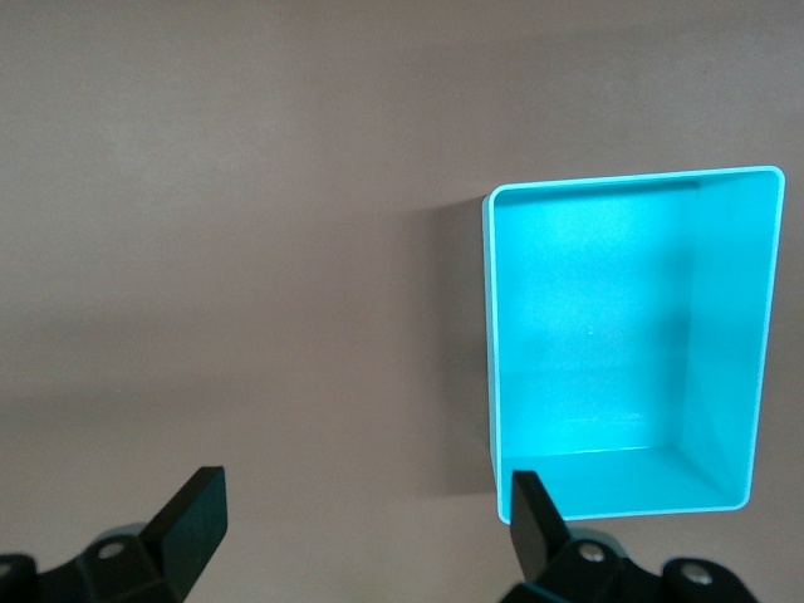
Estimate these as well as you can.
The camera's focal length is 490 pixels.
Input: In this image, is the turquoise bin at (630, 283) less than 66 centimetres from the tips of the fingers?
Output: yep
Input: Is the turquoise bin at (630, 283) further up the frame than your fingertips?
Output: yep
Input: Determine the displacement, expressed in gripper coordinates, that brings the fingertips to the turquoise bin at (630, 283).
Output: 25.3 centimetres right, then 4.0 centimetres up, then 35.6 centimetres forward
